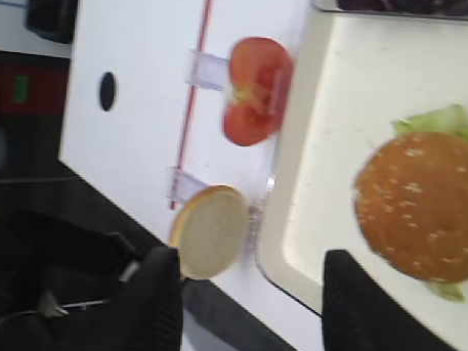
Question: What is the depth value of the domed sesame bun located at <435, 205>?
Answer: 26.8cm

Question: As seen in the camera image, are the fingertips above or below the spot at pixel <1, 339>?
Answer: above

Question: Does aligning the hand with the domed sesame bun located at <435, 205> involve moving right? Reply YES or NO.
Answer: YES

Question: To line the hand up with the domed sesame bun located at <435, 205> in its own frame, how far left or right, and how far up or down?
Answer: right 9.9cm, down 5.2cm

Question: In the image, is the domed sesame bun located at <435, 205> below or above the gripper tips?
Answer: above

